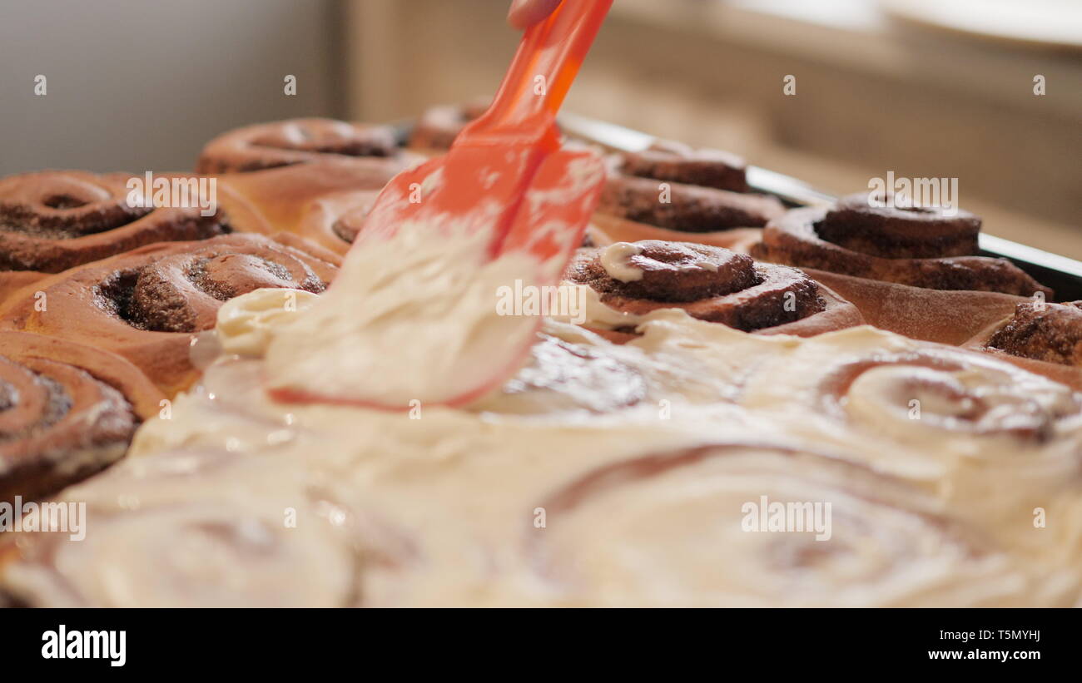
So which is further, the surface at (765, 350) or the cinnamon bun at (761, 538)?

surface at (765, 350)

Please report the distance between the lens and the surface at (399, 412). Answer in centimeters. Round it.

32

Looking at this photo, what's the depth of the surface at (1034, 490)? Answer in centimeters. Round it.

31

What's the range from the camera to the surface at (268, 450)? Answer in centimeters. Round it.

31

